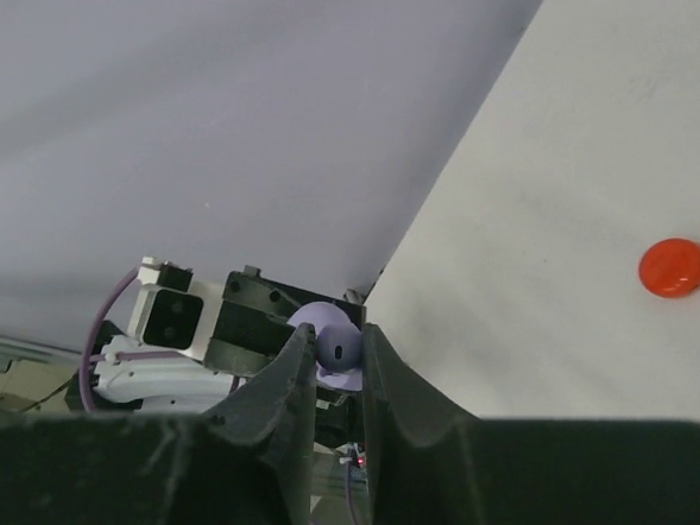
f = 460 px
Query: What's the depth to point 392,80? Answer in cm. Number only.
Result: 75.7
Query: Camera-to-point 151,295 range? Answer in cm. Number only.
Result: 31.4
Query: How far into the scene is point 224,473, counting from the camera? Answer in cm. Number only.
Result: 4.1
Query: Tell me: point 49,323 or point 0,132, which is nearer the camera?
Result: point 0,132
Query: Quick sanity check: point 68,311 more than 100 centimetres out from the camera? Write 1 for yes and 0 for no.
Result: 0
